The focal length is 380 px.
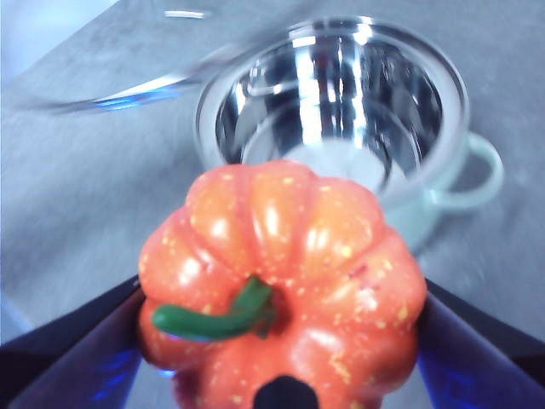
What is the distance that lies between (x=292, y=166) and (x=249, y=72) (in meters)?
0.334

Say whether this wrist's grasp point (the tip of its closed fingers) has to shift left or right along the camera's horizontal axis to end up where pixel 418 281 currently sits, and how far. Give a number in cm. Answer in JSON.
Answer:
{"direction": "right", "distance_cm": 3.6}

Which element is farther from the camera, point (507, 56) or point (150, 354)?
point (507, 56)

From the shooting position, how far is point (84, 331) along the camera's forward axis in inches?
3.48

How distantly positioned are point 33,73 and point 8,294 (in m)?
0.416

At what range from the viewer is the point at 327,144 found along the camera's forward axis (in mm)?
480

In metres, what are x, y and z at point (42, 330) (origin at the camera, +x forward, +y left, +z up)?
(0.086, 0.053, -0.028)

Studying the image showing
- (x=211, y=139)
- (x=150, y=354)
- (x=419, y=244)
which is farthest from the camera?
(x=419, y=244)

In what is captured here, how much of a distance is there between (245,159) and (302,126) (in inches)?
3.51

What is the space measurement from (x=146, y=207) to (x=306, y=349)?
1.400ft

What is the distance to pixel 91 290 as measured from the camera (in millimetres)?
425

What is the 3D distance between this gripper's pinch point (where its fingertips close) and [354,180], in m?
0.324

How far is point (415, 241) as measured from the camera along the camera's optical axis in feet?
1.167

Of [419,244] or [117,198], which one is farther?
[117,198]

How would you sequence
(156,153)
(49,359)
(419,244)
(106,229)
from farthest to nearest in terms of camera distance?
(156,153), (106,229), (419,244), (49,359)

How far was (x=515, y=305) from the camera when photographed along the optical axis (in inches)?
14.25

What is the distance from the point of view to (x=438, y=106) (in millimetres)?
351

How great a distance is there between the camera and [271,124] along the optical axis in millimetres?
459

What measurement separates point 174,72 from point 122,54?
12.0 centimetres

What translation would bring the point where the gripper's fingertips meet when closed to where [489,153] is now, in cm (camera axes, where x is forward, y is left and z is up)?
(17.8, -17.0, 6.6)

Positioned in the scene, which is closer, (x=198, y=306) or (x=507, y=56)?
(x=198, y=306)

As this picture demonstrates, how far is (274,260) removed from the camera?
3.58 inches

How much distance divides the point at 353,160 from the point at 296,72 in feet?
0.398

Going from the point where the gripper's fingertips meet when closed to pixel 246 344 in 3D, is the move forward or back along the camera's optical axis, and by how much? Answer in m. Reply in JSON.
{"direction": "back", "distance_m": 0.043}

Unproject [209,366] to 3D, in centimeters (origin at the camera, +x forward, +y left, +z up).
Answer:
(9.2, 1.7, -3.9)

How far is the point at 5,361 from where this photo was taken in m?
0.068

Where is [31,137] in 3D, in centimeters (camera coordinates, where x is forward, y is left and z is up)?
(57.4, 36.9, 9.8)
